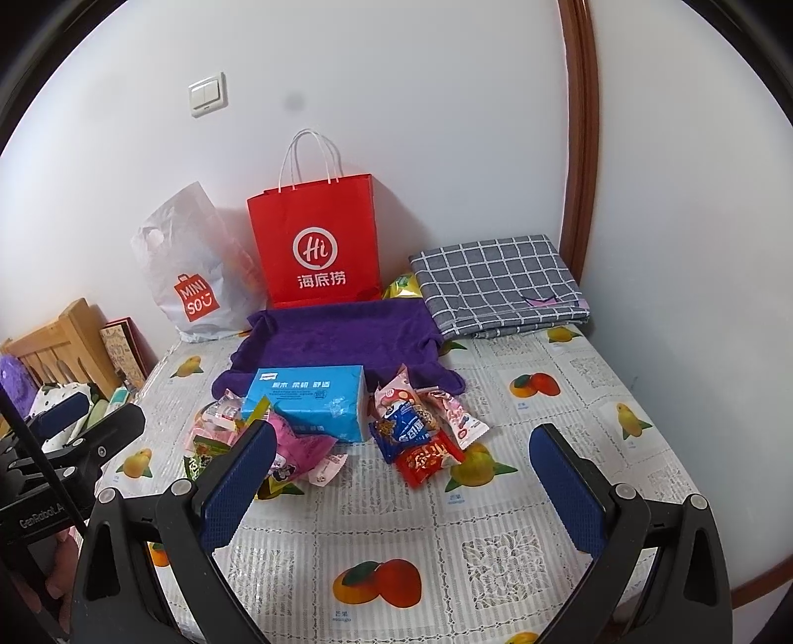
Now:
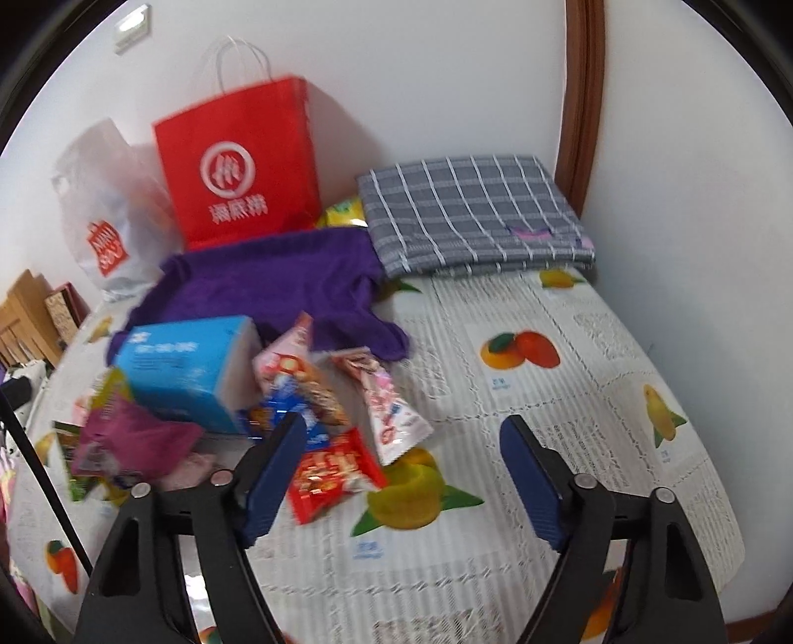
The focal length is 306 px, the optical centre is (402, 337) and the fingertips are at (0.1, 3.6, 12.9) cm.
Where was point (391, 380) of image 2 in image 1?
[460, 404]
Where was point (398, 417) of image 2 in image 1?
[468, 423]
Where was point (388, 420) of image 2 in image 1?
[462, 425]
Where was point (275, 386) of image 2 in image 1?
[392, 408]
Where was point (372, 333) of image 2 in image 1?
[441, 377]
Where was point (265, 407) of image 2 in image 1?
[390, 420]
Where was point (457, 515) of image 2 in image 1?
[503, 477]
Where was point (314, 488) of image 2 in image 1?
[422, 465]
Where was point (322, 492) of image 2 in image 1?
[427, 467]
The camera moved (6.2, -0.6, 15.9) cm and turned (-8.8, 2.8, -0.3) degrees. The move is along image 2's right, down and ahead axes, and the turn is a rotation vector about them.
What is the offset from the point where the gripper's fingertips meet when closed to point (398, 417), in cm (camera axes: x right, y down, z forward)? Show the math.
Match in image 1: (468, 423)
Lens distortion: too large to triangulate
Estimated depth: about 20.0 cm
Right of the camera: about -0.3 cm
Down from the camera: about 5.4 cm
From the fingertips = (right, down, depth) - fingertips = (-0.3, 5.4, 20.0) - (0.1, 3.6, 12.9) = (-0.4, 1.8, 7.1) cm
Between the fingers? no
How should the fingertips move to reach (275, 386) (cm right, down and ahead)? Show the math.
Match in image 1: (392, 408)
Lens distortion: too large to triangulate
Estimated depth: about 20.3 cm
Right of the camera: about -9.1 cm
Down from the camera: about 3.5 cm
From the fingertips = (right, down, depth) - fingertips = (-9.1, 3.5, 20.3) - (0.1, 3.6, 12.9) = (-9.2, -0.1, 7.4) cm
Between the fingers? no
